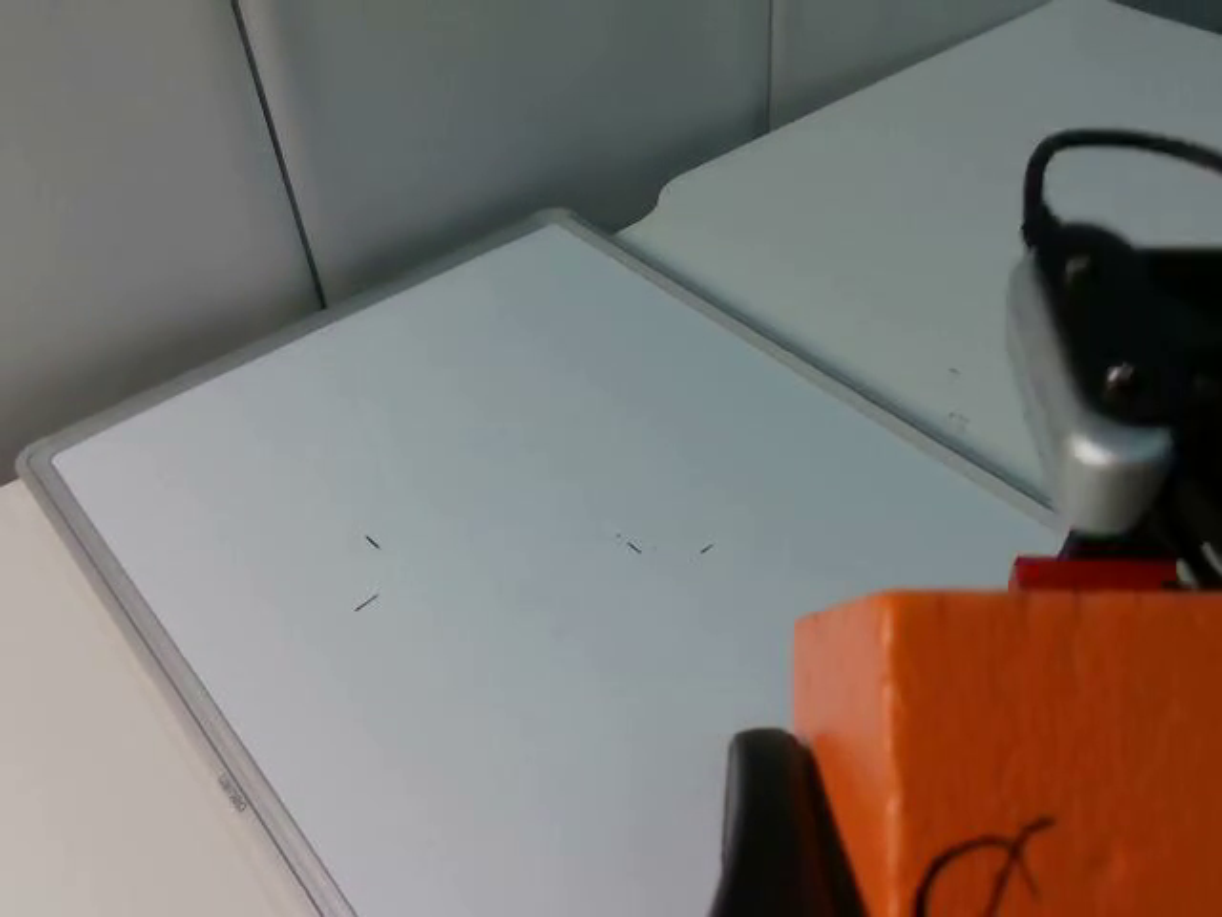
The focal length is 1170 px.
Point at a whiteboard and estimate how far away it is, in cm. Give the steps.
Position in the image: (472, 558)
Edge pixels: (233, 771), (816, 375)
Size in pixels = √((816 − 233)² + (771 − 375)²) = 705 px
Physical size ≈ 38.0 cm
Distance = focal length × physical size ÷ size in pixels = 1170 × 38.0 ÷ 705 = 63.1 cm
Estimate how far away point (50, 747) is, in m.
0.539
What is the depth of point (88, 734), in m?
0.542
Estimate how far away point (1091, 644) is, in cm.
8.8
